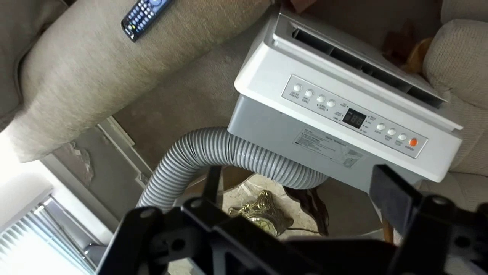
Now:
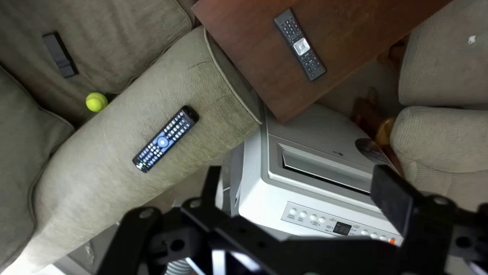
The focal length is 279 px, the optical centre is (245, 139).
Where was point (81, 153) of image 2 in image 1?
[70, 22]
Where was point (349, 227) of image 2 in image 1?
[363, 117]
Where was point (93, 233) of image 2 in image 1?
[81, 123]
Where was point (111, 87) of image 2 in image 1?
out of view
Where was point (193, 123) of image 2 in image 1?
out of view
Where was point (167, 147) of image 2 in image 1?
[160, 6]
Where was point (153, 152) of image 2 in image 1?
[144, 11]
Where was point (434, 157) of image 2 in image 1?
[475, 83]
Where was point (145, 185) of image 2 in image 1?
[136, 62]
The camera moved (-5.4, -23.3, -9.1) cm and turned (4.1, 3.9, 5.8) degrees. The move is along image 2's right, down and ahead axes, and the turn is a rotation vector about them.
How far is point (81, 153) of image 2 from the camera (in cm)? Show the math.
Match in image 1: (70, 22)
Lens distortion: small
Without the rotation = (70, 22) rotated by (-4.1, -3.9, -5.8) degrees = (37, 59)
Shift in y = 59 - 153 = -94 px
Pixels from centre = 59 - 139 = -80 px
Depth = (focal length * move down - pixels from centre * move ahead) / shift = (279 * (-23.3) - (-80) * (-9.1)) / (-94) = (-6500.7 - 728) / (-94) = -7228.7 / (-94) = 76.9 cm
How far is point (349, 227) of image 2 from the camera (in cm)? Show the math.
Match in image 1: (363, 117)
Lens distortion: small
Without the rotation = (363, 117) rotated by (-4.1, -3.9, -5.8) degrees = (339, 127)
Shift in y = 127 - 227 = -100 px
Pixels from centre = 127 - 139 = -12 px
Depth = (focal length * move down - pixels from centre * move ahead) / shift = (279 * (-23.3) - (-12) * (-9.1)) / (-100) = (-6500.7 - 109.2) / (-100) = -6609.9 / (-100) = 66.1 cm
